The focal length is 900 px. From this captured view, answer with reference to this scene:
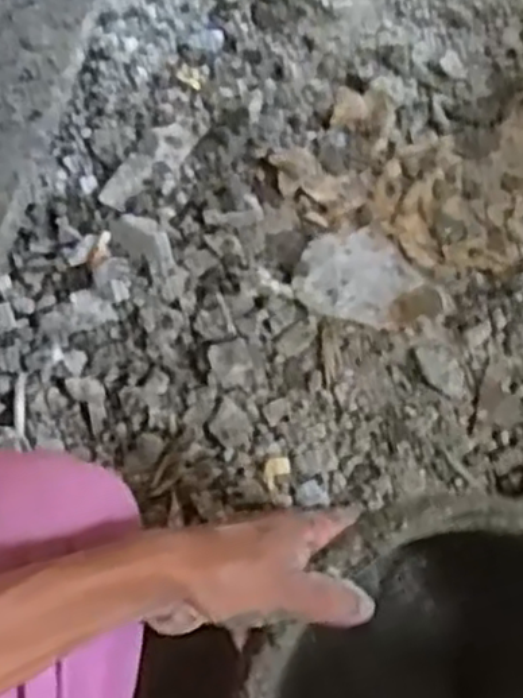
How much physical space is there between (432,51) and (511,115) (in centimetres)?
10.7

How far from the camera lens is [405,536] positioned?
502mm

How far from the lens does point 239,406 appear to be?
2.582 ft

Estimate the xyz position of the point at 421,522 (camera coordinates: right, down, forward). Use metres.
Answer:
(0.091, 0.099, 0.503)

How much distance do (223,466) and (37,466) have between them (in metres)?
0.27

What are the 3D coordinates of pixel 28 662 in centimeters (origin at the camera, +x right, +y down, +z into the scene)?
(-10.2, 14.0, 41.8)

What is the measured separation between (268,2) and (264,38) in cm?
4.0

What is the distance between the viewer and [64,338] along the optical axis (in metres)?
0.83

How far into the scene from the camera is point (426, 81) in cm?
86.9

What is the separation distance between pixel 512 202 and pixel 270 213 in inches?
8.81

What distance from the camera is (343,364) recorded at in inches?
30.84

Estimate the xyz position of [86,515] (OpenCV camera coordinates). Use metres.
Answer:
(-0.090, 0.088, 0.489)

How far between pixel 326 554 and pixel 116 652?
0.12 meters

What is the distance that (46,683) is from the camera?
0.46 meters

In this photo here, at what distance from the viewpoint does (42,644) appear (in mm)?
420

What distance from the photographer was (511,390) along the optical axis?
0.77 meters

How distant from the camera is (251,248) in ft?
2.69

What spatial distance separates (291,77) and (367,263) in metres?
0.22
